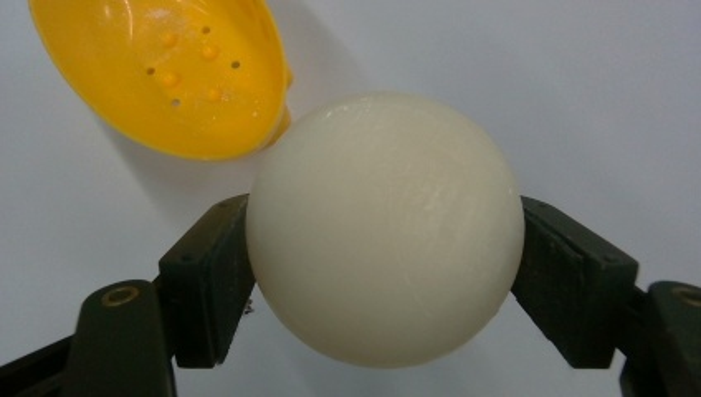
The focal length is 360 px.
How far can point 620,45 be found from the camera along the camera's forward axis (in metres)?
0.191

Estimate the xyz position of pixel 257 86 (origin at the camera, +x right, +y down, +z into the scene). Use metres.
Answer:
(-0.041, -0.050, 0.159)

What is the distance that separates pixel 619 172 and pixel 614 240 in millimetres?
34

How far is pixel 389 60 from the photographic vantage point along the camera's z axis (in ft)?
0.623

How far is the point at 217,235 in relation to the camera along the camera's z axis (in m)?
0.075

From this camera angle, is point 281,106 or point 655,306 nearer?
point 655,306

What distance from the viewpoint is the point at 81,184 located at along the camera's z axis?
176 mm

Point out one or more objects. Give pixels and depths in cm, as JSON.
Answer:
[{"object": "ball", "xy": [384, 227], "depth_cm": 7.1}]

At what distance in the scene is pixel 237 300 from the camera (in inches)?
3.20

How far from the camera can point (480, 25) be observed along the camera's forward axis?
19.4 centimetres

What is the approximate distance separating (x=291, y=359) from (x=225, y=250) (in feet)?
0.334

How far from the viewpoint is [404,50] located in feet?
0.627

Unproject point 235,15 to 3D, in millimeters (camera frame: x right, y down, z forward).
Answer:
(-53, -85, 166)

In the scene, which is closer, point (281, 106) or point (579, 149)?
point (281, 106)

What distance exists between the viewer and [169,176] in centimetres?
17.6

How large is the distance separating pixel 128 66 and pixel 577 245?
184 millimetres

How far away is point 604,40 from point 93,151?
0.899 ft

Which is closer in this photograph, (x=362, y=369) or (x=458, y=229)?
(x=458, y=229)
